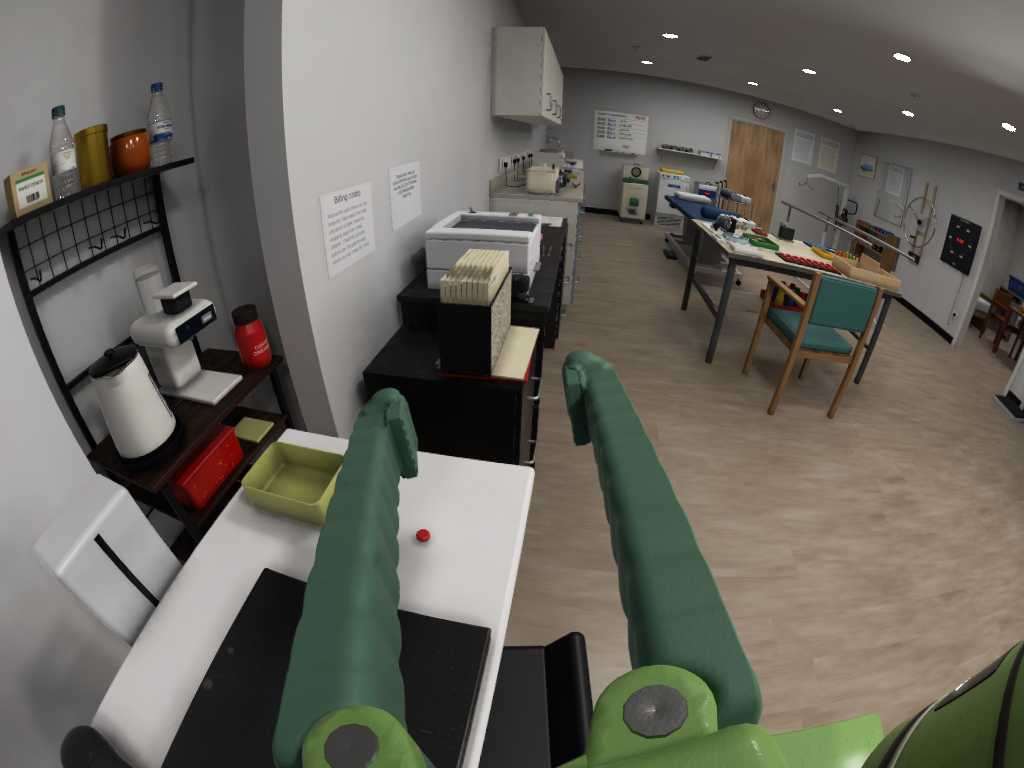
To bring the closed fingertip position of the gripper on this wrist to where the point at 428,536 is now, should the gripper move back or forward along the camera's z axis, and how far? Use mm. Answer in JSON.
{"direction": "forward", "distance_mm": 176}

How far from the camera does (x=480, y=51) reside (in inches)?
76.24

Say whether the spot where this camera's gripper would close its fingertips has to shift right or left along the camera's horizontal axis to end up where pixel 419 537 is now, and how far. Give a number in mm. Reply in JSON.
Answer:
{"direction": "left", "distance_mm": 80}

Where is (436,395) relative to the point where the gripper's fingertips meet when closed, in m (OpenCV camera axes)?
(-0.194, 0.019, 0.933)

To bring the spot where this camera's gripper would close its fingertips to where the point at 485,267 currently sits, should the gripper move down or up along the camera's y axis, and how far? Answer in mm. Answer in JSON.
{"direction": "up", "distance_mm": 313}

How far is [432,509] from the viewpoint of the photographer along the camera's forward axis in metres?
0.447

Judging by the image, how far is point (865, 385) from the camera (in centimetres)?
244.4

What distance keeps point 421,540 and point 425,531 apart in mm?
11

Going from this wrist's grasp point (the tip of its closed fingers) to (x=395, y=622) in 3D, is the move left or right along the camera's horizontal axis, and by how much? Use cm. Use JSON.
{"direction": "left", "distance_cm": 1.8}

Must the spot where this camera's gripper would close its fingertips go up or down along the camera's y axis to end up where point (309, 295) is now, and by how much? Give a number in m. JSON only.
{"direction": "up", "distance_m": 0.224}

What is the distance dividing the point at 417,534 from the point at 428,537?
0.012 meters

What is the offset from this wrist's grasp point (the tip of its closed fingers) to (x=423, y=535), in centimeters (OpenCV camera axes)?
(-7.6, 14.0, 17.5)

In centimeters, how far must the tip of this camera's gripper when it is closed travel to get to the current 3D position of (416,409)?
100.8

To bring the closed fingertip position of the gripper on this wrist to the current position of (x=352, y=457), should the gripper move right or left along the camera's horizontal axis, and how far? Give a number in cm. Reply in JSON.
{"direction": "left", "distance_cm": 5.1}

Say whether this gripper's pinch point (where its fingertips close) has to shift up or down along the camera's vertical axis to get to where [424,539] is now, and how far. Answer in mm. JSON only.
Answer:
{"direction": "down", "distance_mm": 144}

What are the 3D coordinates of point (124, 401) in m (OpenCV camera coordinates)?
(-0.729, 0.033, 0.574)

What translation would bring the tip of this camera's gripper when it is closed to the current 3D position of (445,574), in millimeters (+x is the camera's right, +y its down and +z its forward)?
(-50, 169, 146)

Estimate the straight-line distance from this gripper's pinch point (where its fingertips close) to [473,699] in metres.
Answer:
0.224

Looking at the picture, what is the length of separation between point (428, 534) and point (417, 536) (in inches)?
0.45

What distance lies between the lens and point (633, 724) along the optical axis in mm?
44
